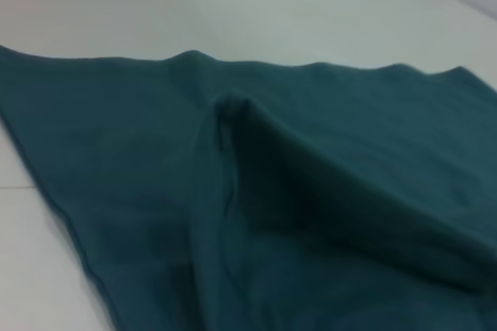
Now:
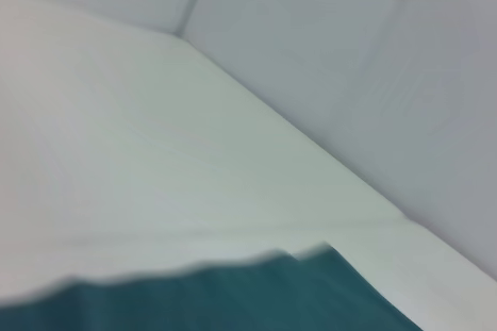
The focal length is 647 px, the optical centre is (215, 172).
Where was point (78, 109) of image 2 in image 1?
[333, 54]
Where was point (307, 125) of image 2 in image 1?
out of view
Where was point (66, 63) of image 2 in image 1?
[315, 13]
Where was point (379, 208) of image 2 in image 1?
out of view
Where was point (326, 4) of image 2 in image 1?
out of view
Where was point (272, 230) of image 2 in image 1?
out of view
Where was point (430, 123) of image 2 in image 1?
out of view
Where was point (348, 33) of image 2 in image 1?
out of view
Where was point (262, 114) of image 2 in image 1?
out of view
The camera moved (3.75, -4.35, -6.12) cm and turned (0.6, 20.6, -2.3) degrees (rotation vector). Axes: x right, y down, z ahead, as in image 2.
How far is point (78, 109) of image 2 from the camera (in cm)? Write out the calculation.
In image 1: (333, 54)
Lens distortion: small
Corrected for the turn = (333, 54) rotated by (-0.6, -20.6, 2.3) degrees = (102, 61)
Disparity in y = 61 - 109 = -48 px
Pixels from centre = 61 - 172 = -111 px
Depth = (focal length × move down - pixels from centre × move ahead) / disparity = (647 × (-4.35) - (-111) × (-6.12)) / (-48) = (-2814.45 - 679.32) / (-48) = -3493.77 / (-48) = 72.8 cm
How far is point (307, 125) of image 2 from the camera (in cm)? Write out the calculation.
In image 1: out of view, so can't triangulate
Depth ≈ 109.5 cm
